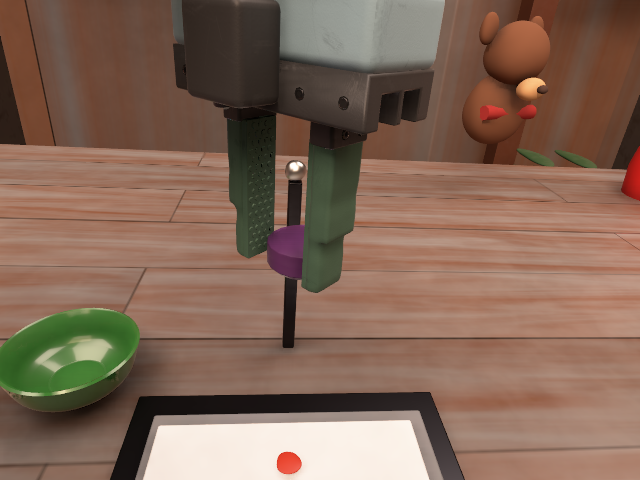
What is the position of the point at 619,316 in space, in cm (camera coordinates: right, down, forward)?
(37.0, 9.4, 55.0)

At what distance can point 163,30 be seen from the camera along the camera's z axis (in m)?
2.53

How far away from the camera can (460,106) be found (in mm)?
2874

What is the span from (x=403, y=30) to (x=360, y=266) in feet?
1.57

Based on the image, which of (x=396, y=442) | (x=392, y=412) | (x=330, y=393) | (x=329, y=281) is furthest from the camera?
(x=330, y=393)

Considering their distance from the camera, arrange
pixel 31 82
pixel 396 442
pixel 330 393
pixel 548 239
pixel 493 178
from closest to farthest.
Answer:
1. pixel 396 442
2. pixel 330 393
3. pixel 548 239
4. pixel 493 178
5. pixel 31 82

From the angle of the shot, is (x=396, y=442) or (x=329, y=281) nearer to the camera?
(x=329, y=281)

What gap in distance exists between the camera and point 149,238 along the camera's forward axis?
0.65m

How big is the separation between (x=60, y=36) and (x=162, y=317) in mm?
2688

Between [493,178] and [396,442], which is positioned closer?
[396,442]

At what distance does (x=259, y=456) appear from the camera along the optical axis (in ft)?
1.06

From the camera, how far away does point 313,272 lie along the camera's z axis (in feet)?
0.69

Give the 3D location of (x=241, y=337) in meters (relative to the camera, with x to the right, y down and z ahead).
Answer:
(-0.082, 0.102, 0.468)

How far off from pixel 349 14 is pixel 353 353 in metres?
0.37

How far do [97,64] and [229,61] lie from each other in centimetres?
290.1

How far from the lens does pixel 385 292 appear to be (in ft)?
1.84

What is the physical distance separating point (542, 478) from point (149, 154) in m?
0.94

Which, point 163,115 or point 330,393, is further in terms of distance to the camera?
point 163,115

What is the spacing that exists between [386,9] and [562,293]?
1.836 ft

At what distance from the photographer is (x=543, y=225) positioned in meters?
0.79

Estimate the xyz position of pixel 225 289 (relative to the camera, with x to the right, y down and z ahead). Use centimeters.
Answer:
(-11.6, 6.1, 54.4)

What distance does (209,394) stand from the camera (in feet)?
1.30

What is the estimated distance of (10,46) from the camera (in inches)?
98.63
